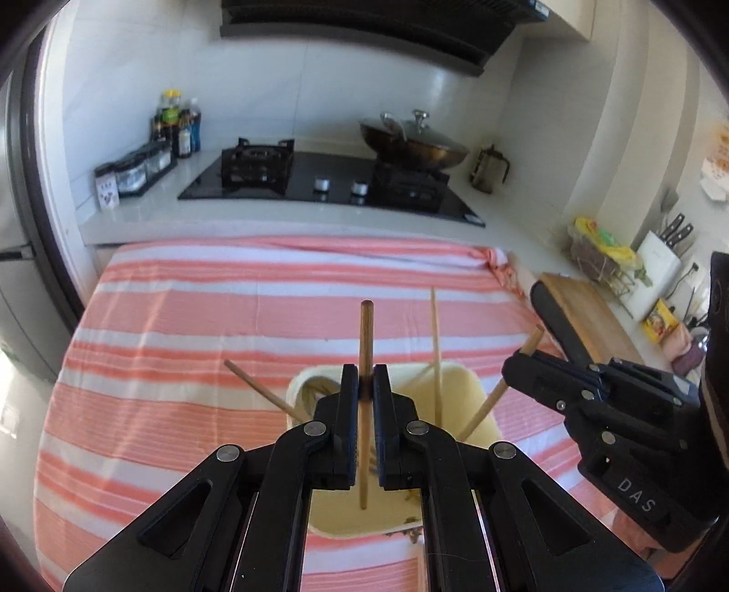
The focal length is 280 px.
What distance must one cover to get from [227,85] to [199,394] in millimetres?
971

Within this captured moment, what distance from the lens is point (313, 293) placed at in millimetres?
436

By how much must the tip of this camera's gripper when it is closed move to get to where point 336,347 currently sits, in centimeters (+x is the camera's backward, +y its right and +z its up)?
(-24.2, -3.4, -2.6)

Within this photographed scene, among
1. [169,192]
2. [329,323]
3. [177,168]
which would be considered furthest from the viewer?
[177,168]

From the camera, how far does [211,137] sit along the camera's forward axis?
0.784 meters

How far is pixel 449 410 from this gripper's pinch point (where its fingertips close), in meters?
0.144

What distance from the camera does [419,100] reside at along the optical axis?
2.672 feet

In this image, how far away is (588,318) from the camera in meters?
0.431

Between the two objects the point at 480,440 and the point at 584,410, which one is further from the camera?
the point at 480,440

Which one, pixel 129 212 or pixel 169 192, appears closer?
pixel 129 212

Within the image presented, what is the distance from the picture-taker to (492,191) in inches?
37.65

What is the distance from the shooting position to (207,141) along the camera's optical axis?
789 millimetres

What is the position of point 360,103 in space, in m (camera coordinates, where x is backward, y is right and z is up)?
(-0.808, -0.005, 0.695)

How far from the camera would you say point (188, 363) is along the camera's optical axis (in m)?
0.302

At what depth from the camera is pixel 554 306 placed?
468 mm

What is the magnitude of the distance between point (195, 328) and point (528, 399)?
1.640ft

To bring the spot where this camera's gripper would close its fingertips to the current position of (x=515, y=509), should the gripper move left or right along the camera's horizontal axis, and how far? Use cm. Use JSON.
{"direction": "right", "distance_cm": 3.4}

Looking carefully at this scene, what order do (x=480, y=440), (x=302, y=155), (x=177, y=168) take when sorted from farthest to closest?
1. (x=302, y=155)
2. (x=177, y=168)
3. (x=480, y=440)

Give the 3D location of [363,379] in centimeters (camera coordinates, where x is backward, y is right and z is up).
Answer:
(-10.9, 0.1, -3.1)

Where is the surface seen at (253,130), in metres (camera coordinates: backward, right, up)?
(-0.809, -0.384, 0.608)

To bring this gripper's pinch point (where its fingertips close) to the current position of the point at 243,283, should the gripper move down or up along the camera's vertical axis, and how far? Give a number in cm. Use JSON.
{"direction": "up", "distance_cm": 6.4}

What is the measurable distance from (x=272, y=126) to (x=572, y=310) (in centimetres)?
103.8

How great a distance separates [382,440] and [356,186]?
2.012 ft

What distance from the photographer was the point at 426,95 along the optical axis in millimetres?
801

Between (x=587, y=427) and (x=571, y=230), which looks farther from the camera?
(x=571, y=230)

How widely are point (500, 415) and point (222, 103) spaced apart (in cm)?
114.8

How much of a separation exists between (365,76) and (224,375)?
981 millimetres
